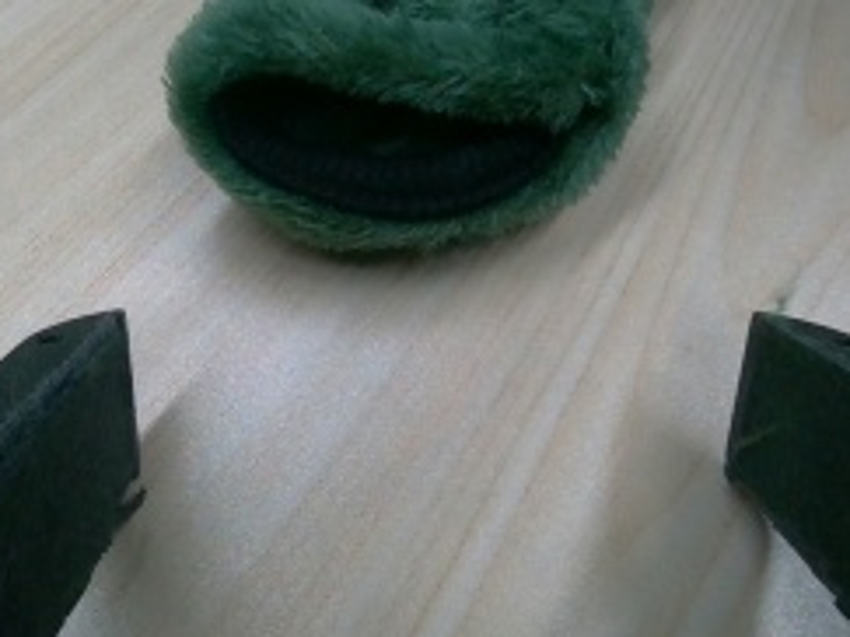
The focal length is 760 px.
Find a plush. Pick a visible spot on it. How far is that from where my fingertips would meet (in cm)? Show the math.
Where the fingertips would meet: pixel (432, 358), depth ≈ 11.4 cm
Plush: pixel (407, 68), depth ≈ 9.7 cm
Forward = object depth - fingertip depth = 9.7 - 11.4 = -1.7 cm
Right of the fingertips ≈ -0.4 cm
Down from the fingertips ≈ -3.8 cm
Total distance = sqrt(forward^2 + right^2 + down^2) = sqrt((-1.7)^2 + (-0.4)^2 + (-3.8)^2) = 4.2 cm
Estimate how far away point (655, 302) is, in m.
0.115
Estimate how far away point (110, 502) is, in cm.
8.0
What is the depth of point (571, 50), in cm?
10.0
